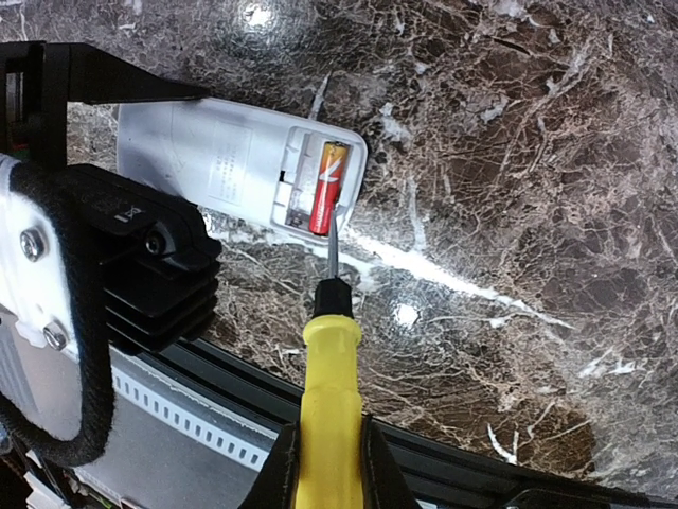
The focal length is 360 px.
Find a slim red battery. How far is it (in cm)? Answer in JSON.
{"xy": [335, 153], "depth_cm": 15.3}
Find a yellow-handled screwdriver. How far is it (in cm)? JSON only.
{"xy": [328, 375], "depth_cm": 9.9}
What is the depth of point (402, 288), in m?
0.185
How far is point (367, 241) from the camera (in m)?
0.179
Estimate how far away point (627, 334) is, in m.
0.163
